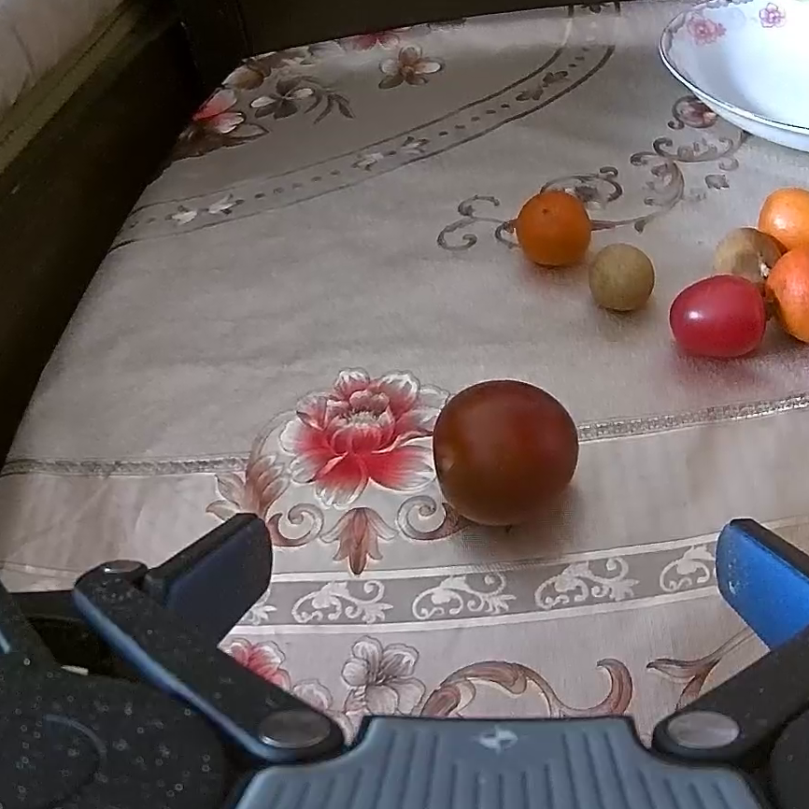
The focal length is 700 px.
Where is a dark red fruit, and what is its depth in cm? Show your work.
Position in the image: (505, 451)
Opposite edges: (432, 453), (578, 453)
Size in pixels = 578 - 432 = 146 px
Actual size ≈ 4.1 cm
Distance = focal length × actual size / size in pixels = 700 × 4.1 / 146 = 19.7 cm
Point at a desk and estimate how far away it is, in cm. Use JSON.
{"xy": [305, 292], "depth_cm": 29.0}
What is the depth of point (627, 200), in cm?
31.2
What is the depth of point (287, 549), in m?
0.209
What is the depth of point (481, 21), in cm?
43.2
